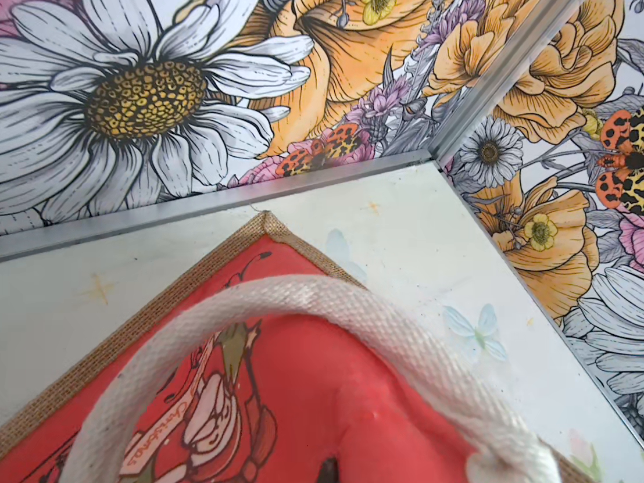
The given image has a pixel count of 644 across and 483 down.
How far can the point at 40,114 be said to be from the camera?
0.328 metres

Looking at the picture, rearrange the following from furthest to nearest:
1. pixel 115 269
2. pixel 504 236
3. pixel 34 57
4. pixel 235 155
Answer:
pixel 504 236 → pixel 235 155 → pixel 115 269 → pixel 34 57

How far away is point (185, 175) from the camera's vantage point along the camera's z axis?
1.548 feet

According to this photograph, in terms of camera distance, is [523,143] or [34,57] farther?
[523,143]

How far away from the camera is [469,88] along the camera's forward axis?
27.42 inches

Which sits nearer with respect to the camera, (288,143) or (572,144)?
(288,143)

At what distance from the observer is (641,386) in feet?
2.025

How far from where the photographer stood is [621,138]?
0.570 m

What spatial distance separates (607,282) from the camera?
2.050 feet

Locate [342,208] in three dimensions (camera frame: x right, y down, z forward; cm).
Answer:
(3.2, -4.4, 58.0)

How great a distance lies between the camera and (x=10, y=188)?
1.200 ft

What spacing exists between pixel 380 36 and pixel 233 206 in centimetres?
26.6

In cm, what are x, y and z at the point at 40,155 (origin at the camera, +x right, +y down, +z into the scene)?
(-23.8, -6.7, 35.6)

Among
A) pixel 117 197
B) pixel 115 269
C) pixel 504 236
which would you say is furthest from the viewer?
pixel 504 236

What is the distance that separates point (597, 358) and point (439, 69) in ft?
1.794

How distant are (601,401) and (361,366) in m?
0.654

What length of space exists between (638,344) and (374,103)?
1.869ft

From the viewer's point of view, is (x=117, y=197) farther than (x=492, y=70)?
No

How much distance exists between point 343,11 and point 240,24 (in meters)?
0.112

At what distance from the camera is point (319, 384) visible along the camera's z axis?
0.398ft

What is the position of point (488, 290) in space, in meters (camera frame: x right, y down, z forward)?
(0.272, 0.075, 0.615)

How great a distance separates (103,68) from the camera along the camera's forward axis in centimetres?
32.6

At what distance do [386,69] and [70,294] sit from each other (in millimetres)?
431
